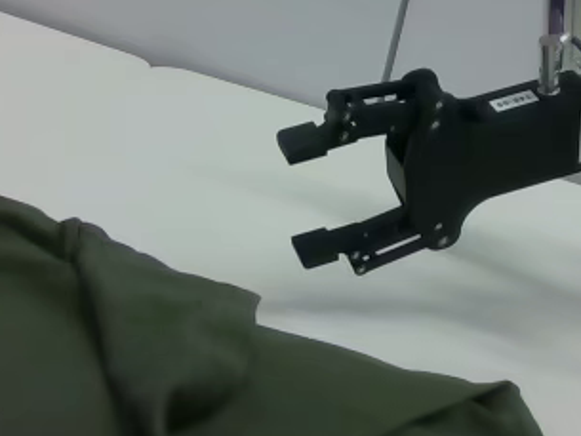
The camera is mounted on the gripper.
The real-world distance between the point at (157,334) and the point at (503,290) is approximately 22 cm.
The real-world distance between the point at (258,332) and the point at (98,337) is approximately 7 cm.
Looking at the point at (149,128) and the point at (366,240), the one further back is the point at (149,128).
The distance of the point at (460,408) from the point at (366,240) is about 10 cm.
